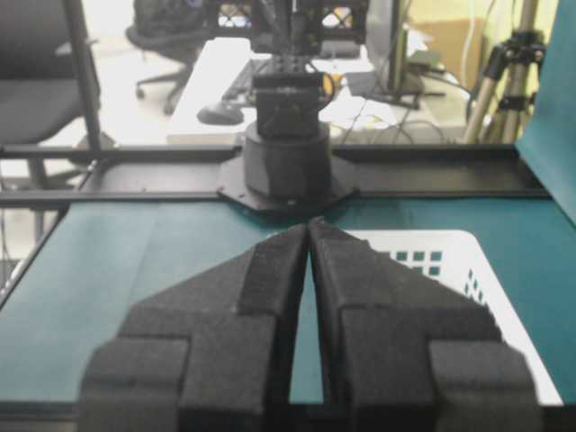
Locate an office chair with one point. (40, 54)
Would you say the spot at pixel (495, 226) lies more than 40 inches from where the camera is? no
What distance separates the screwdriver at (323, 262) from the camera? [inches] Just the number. not in frame
